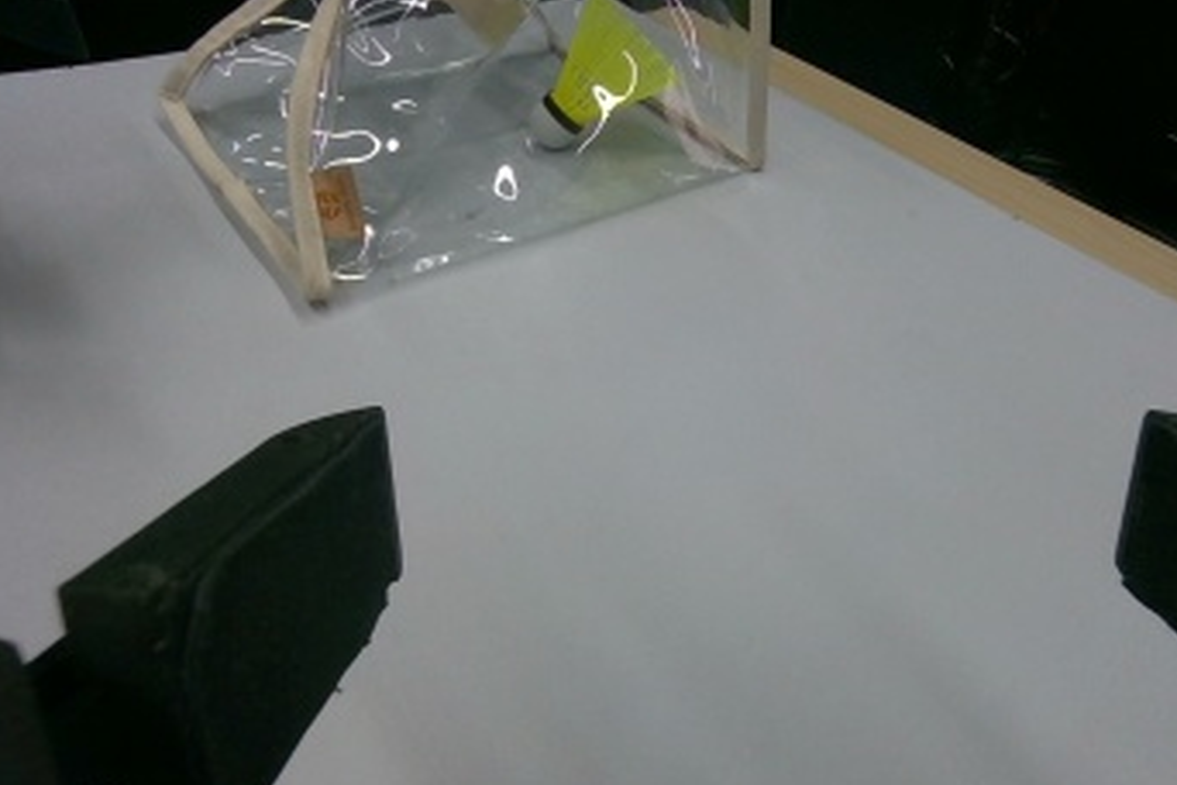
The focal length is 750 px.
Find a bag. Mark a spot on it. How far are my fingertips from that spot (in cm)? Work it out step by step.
Where the fingertips would meet: at (753, 432), depth ~ 11.2 cm
Bag: at (425, 118), depth ~ 41.8 cm
Ahead = object depth - fingertip depth = 41.8 - 11.2 = 30.6 cm
Right of the fingertips ~ -16.0 cm
Down from the fingertips ~ -15.8 cm
Total distance = sqrt(ahead**2 + right**2 + down**2) = sqrt(30.6**2 + (-16.0)**2 + (-15.8)**2) = 38.0 cm
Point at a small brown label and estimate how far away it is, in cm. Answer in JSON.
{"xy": [332, 180], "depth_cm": 31.2}
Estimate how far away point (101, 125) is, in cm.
39.1
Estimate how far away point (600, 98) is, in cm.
39.7
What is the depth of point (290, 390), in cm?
27.1
